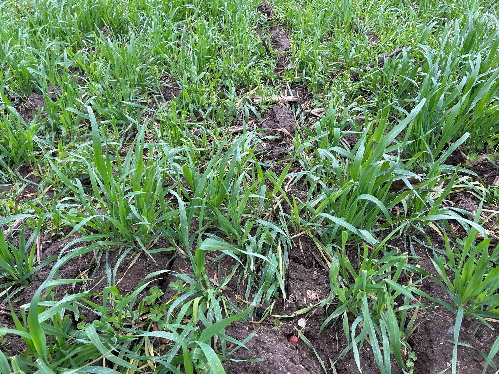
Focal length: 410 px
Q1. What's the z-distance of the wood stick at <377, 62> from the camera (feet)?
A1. Approximately 4.0 feet

